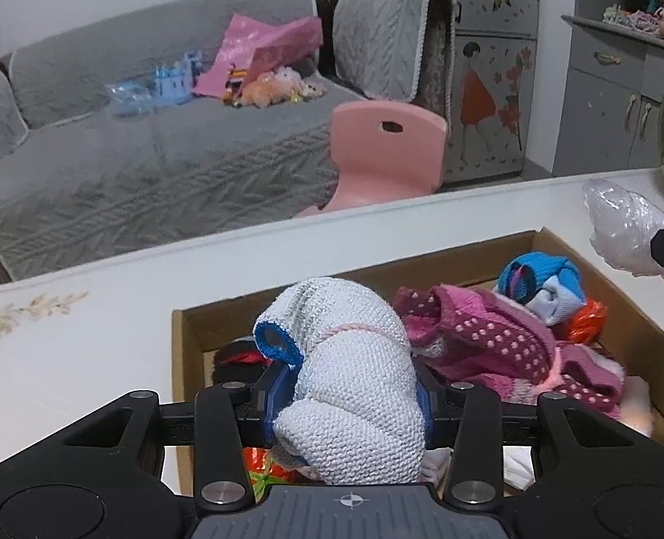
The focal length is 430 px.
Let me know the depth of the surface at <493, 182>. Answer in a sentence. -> The depth at the surface at <493, 182> is 60.1 inches.
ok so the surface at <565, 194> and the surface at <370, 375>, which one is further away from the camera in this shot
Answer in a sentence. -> Out of the surface at <565, 194> and the surface at <370, 375>, the one further from the camera is the surface at <565, 194>.
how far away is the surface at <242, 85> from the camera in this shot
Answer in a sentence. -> The depth of the surface at <242, 85> is 44.3 inches.
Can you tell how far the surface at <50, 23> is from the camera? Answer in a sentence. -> In this image, the depth of the surface at <50, 23> is roughly 43.2 inches.
